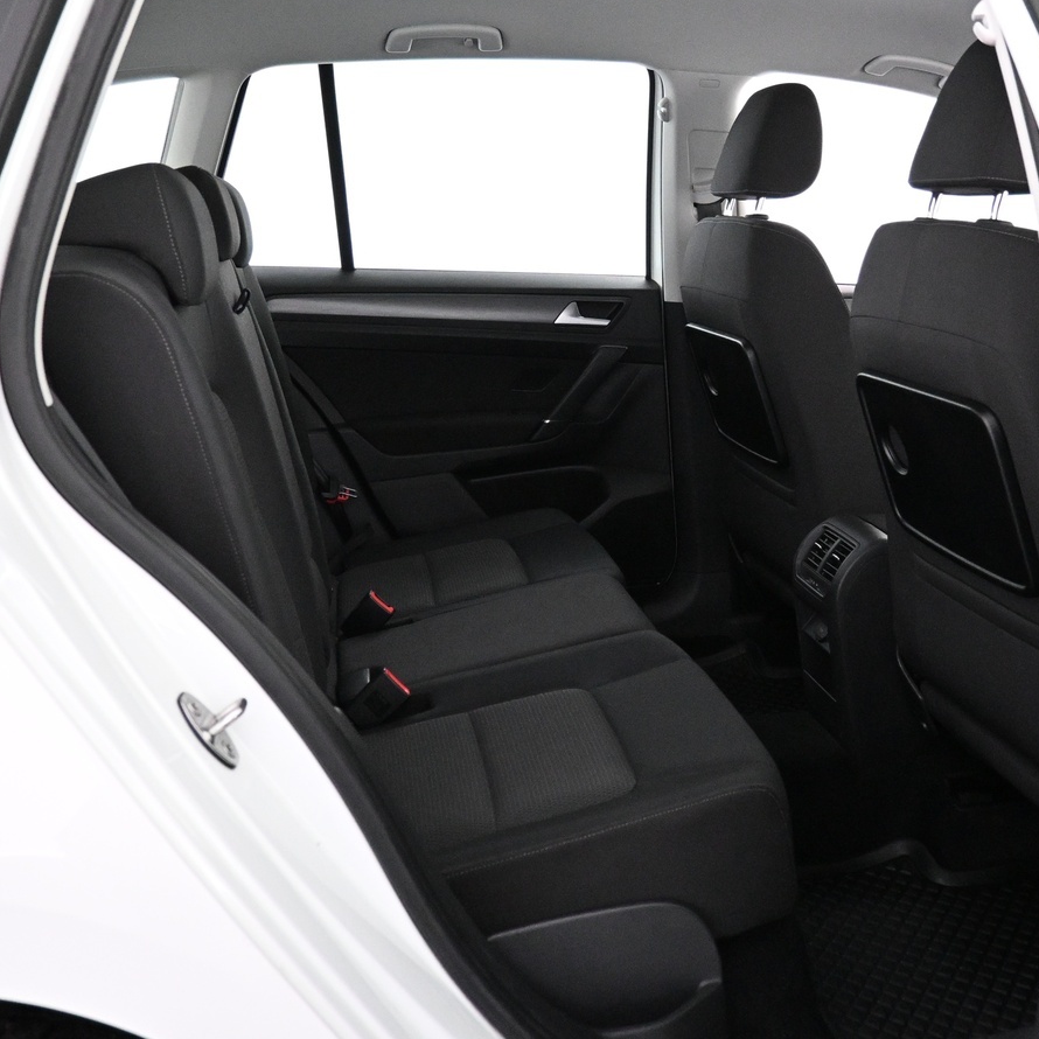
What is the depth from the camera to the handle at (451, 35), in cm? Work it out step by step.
Edge pixels: (385, 39), (503, 37)
Physical span parallel to the image plane: about 20.4 cm
Span in pixels = sqrt((503 - 385)^2 + (39 - 37)^2) = 118 px
Focal length: about 1260 px
Depth = focal length * physical span / span in pixels = 1260 * 20.4 / 118 = 217.8 cm
